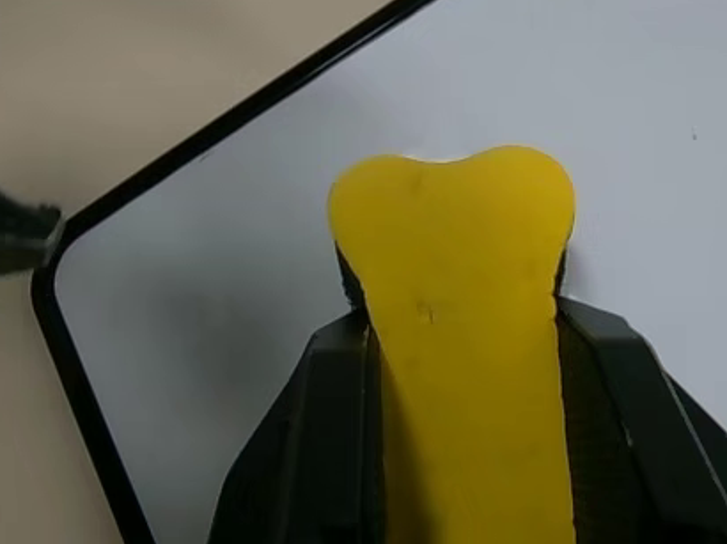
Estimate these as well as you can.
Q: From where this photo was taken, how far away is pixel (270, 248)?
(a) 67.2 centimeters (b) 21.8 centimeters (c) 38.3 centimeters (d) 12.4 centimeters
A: d
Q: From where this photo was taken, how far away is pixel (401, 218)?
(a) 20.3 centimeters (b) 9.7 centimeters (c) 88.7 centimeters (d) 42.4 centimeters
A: b
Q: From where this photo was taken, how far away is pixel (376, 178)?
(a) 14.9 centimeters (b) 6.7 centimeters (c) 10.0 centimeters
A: c
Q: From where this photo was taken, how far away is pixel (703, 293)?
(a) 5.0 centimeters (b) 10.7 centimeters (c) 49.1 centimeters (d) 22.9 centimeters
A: b
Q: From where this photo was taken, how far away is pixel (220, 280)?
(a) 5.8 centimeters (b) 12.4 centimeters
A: b
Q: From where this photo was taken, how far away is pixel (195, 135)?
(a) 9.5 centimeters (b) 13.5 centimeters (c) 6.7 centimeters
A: b
